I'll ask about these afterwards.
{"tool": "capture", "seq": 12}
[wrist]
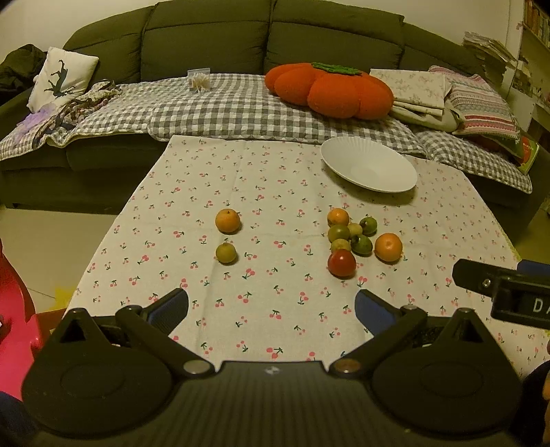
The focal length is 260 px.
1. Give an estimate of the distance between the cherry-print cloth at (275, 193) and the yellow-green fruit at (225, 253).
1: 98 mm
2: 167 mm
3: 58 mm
2
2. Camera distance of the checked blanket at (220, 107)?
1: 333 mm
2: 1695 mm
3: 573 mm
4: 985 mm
3
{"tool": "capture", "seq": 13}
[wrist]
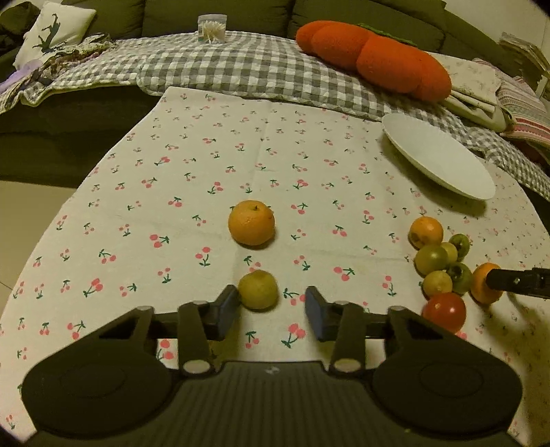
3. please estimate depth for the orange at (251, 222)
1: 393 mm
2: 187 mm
2
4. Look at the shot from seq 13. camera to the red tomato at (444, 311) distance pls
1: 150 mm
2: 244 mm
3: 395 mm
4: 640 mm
1
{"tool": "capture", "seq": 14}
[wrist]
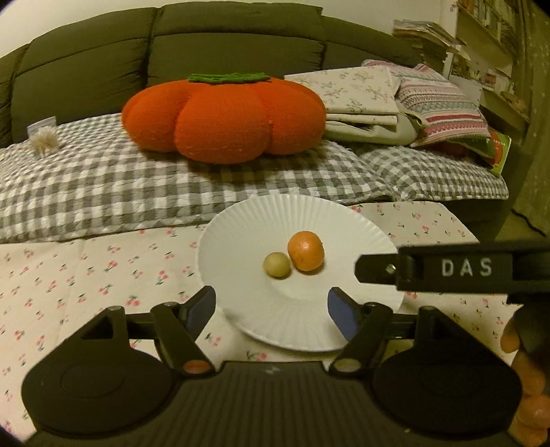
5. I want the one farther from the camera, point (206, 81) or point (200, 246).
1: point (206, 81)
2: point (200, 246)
1
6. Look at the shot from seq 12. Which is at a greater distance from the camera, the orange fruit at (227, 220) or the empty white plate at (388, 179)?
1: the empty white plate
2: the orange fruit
1
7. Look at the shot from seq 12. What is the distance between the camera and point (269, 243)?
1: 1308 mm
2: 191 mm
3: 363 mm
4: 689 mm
3
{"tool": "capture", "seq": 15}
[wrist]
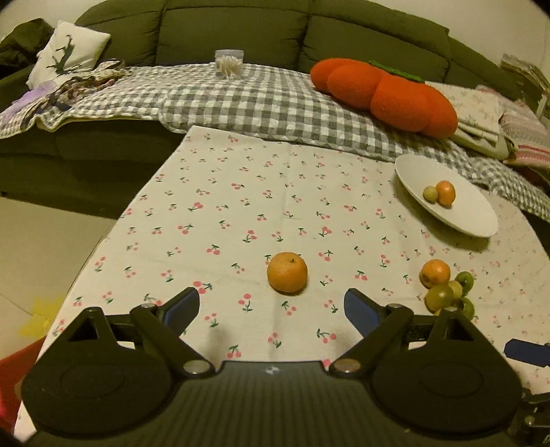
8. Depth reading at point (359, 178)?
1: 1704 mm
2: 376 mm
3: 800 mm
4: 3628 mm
2
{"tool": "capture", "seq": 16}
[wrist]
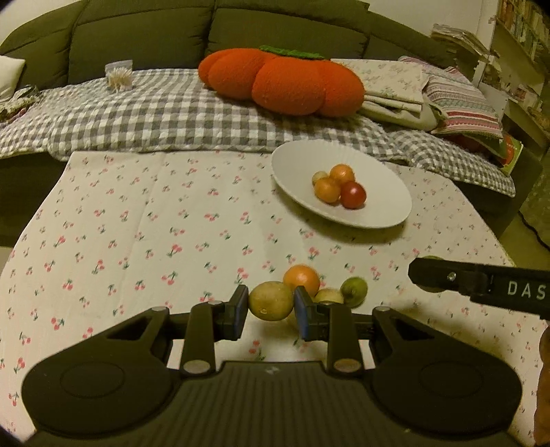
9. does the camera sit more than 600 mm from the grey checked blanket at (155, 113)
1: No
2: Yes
1
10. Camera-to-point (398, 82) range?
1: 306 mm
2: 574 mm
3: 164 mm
2
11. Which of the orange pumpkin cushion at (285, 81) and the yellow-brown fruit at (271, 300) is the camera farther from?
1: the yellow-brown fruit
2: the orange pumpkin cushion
2
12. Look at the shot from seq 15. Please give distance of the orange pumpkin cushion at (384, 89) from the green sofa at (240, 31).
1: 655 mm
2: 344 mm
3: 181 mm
1
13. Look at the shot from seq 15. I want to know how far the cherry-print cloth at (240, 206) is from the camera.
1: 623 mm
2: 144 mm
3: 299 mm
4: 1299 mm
3
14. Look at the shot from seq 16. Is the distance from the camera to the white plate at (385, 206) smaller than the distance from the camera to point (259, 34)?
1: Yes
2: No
1
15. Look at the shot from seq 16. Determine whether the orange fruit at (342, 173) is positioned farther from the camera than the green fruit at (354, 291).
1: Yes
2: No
1
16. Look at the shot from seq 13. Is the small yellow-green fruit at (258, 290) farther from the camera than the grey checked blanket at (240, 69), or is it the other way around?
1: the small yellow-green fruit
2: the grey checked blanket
2
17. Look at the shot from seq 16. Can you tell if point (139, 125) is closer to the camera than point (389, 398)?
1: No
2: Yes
1
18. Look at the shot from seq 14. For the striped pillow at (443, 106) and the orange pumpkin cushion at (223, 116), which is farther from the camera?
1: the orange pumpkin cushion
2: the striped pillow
2
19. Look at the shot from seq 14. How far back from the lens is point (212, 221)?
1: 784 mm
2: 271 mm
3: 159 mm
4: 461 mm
2
